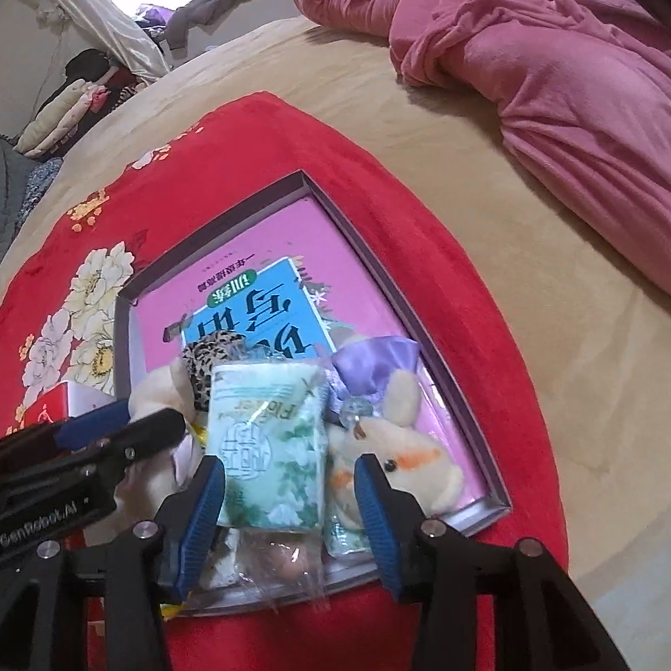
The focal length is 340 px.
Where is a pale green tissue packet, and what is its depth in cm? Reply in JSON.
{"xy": [266, 407], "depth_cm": 14.5}
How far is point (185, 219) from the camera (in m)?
0.368
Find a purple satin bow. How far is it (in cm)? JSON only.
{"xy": [361, 369], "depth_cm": 15.6}
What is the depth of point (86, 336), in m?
0.369
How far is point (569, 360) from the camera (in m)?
0.163
